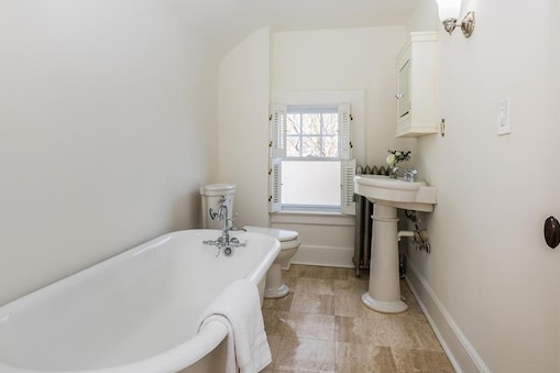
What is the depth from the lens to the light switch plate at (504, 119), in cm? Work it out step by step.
Edges: (503, 99), (503, 135)
Real size across the view ≈ 15.0 cm
Size in the image = 135 - 99 = 36 px
Focal length ≈ 290 px
Depth = focal length * real size / size in the image = 290 * 15.0 / 36 = 120.8 cm
